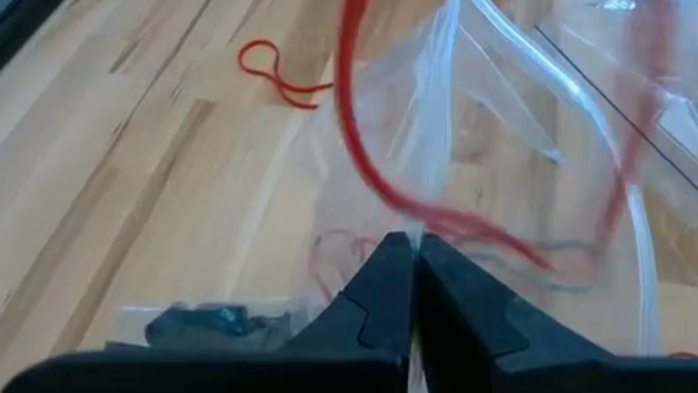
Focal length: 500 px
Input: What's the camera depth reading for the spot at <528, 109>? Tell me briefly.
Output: 0.329 m or so.
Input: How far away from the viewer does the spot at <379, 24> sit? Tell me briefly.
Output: 0.394 m from the camera.
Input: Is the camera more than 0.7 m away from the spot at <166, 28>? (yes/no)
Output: no
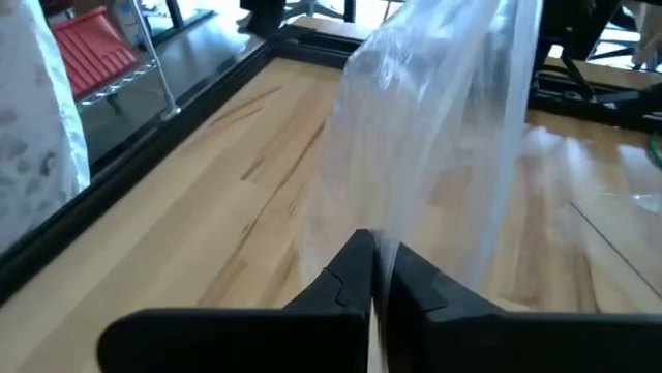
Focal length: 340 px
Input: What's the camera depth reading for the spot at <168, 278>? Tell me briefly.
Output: 0.280 m or so.
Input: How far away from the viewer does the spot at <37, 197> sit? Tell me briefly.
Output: 1.165 m from the camera.
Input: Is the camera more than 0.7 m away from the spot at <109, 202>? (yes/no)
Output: no
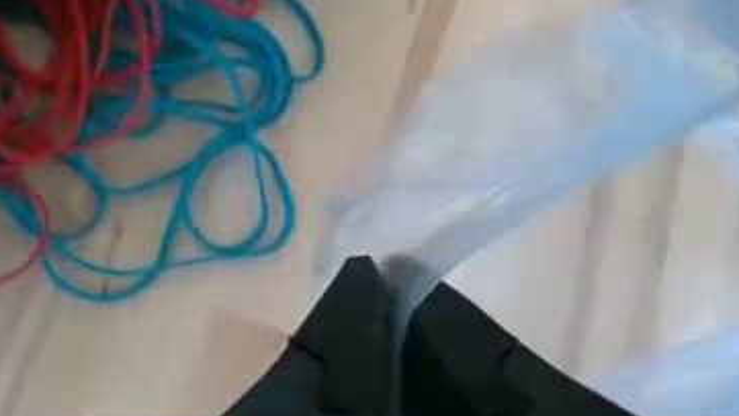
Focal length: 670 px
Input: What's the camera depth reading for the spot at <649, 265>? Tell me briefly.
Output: 0.341 m or so.
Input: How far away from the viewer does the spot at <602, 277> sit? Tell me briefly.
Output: 0.322 m from the camera.
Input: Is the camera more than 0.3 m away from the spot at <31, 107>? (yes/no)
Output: no
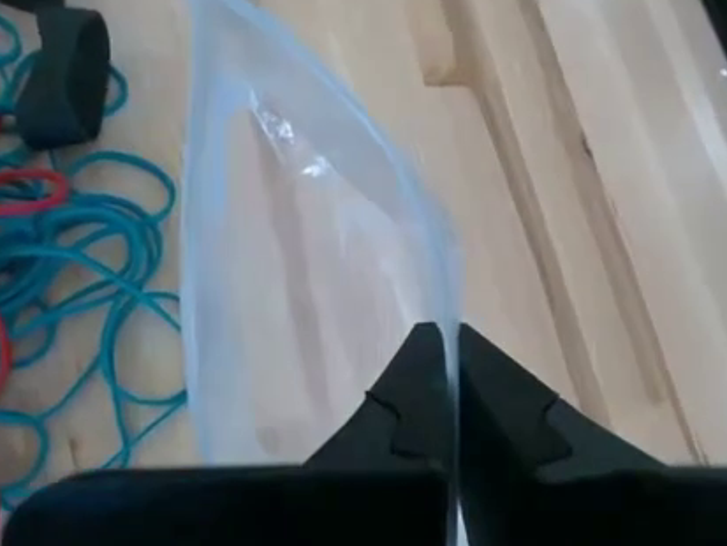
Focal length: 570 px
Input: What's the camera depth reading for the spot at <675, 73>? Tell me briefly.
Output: 0.336 m or so.
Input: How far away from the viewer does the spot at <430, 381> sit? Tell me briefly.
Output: 0.080 m from the camera.
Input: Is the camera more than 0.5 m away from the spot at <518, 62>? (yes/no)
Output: no
